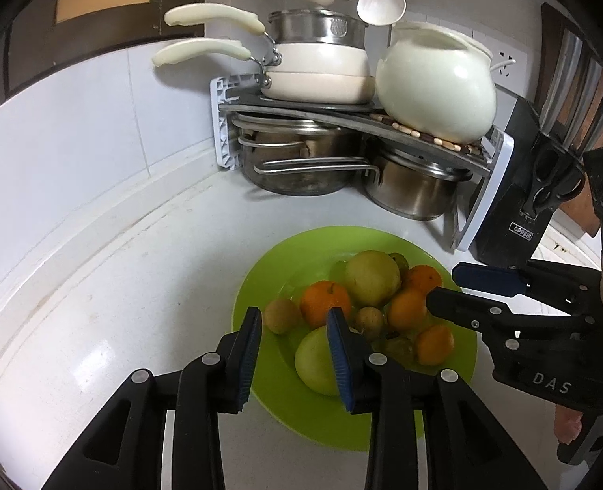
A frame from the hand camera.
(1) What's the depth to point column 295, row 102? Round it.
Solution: Around 28 centimeters
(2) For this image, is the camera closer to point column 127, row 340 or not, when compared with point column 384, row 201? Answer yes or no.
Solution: Yes
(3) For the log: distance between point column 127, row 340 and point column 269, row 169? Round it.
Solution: Around 23 centimeters
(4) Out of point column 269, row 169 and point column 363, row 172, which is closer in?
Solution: Point column 269, row 169
